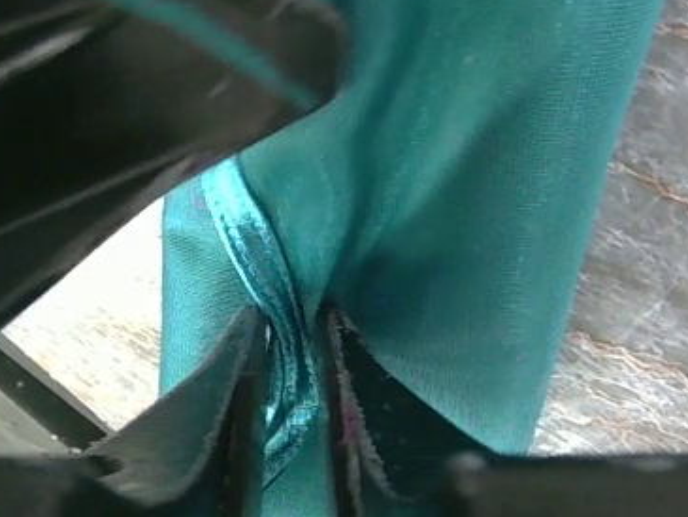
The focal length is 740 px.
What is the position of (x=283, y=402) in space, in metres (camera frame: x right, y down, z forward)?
(-0.012, 0.028, 0.143)

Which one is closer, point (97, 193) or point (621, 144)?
point (97, 193)

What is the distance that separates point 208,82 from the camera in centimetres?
8.0

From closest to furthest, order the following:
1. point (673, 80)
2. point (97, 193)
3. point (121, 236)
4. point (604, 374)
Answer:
1. point (97, 193)
2. point (673, 80)
3. point (604, 374)
4. point (121, 236)

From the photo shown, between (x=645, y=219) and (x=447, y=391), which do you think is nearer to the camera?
(x=645, y=219)

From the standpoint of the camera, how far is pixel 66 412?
0.22m

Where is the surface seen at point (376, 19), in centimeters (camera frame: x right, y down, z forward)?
(0.5, -3.8, 11.7)

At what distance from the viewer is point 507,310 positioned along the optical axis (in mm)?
134

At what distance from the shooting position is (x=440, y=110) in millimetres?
122

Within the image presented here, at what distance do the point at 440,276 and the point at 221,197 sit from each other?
4.2 centimetres

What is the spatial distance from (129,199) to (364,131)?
53 millimetres

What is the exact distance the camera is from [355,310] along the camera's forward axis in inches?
5.65

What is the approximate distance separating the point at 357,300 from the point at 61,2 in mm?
90

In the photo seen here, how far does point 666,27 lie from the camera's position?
106 mm

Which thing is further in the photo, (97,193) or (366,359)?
(366,359)

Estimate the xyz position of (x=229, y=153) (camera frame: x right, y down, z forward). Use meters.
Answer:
(-0.014, -0.013, 0.090)

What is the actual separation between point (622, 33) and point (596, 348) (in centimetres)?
5.9

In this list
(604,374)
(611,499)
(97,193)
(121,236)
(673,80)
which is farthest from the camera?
(121,236)

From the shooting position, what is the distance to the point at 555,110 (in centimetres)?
11.5

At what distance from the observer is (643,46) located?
0.350 feet

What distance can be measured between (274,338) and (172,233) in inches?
1.17

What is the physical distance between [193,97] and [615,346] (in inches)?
3.68

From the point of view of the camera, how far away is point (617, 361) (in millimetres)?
139
